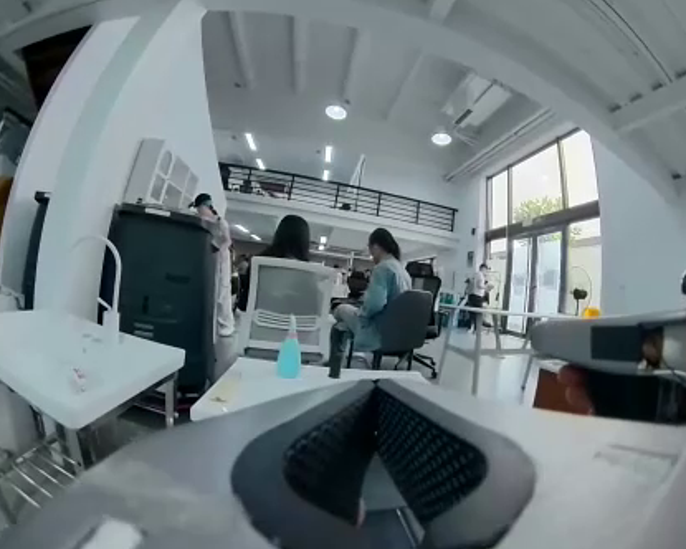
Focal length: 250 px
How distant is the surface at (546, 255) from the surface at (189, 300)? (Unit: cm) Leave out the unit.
545.9
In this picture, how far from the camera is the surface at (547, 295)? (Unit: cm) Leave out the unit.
380.7
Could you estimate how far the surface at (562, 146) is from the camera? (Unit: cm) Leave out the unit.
345.9
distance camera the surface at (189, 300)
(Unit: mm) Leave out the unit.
1148
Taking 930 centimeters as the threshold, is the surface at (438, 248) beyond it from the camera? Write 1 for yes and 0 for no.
0
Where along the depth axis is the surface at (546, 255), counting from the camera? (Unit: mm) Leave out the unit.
3930
